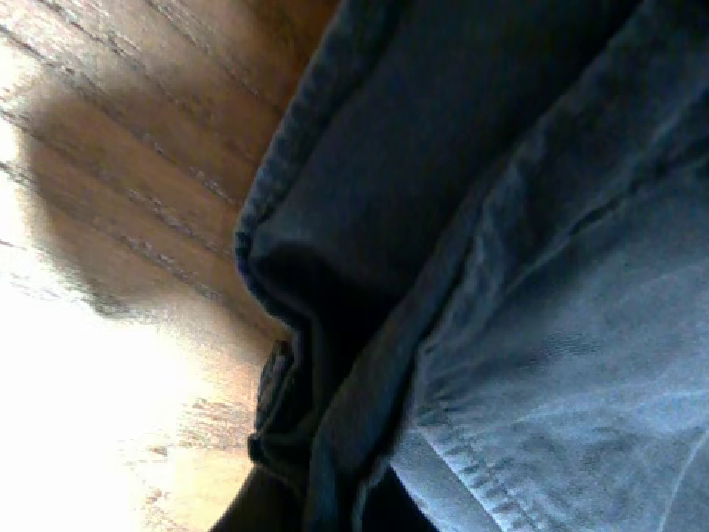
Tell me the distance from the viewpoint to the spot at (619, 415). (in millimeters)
About 117 mm.
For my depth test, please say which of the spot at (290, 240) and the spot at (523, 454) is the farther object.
The spot at (523, 454).
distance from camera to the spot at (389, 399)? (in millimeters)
About 77 mm.
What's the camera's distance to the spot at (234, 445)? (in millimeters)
About 100 mm.
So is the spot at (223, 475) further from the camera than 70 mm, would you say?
Yes.
